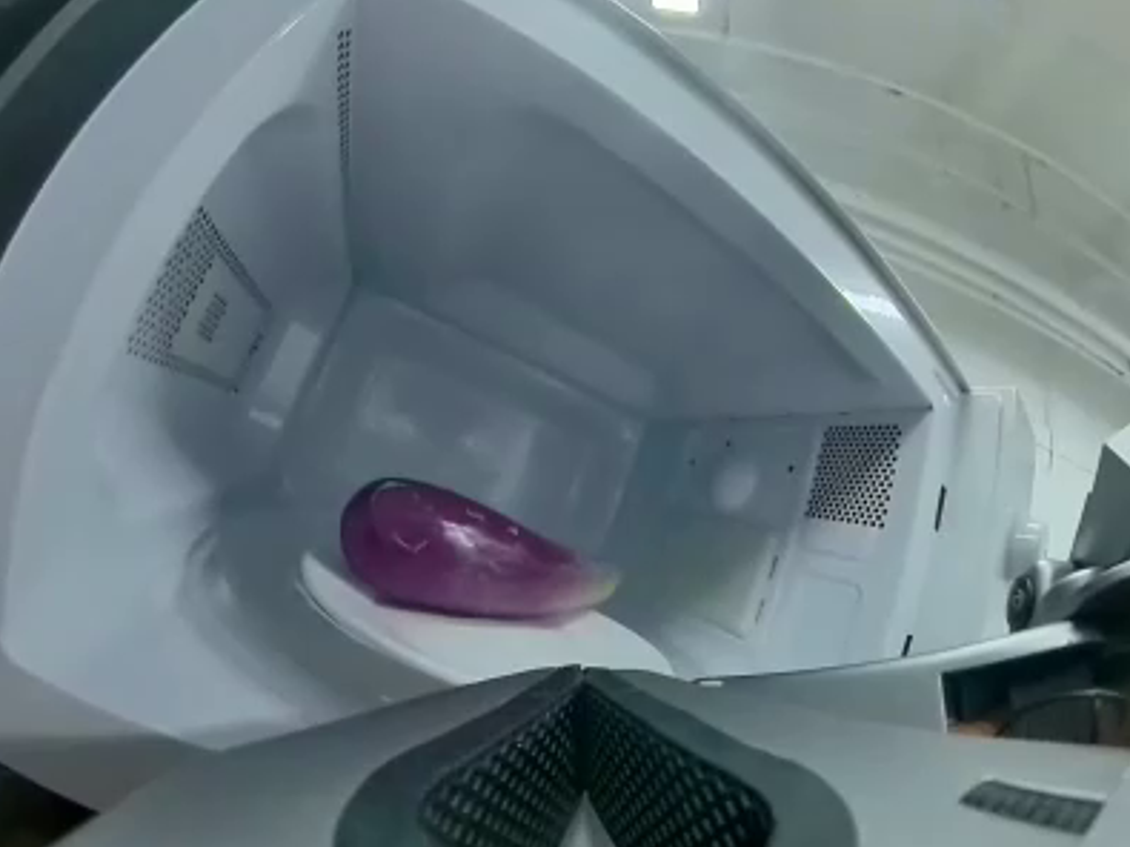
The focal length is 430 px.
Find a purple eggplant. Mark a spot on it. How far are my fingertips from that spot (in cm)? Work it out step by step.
Where the fingertips would meet: pixel (623, 646), depth ≈ 11.0 cm
Purple eggplant: pixel (456, 553), depth ≈ 14.4 cm
Ahead = object depth - fingertip depth = 14.4 - 11.0 = 3.4 cm
Right of the fingertips ≈ -5.6 cm
Down from the fingertips ≈ -1.6 cm
Straight-line distance = √(ahead² + right² + down²) = √(3.4² + (-5.6)² + (-1.6)²) = 6.7 cm
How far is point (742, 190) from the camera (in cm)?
11.4
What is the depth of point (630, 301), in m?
0.212
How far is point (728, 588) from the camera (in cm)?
24.5
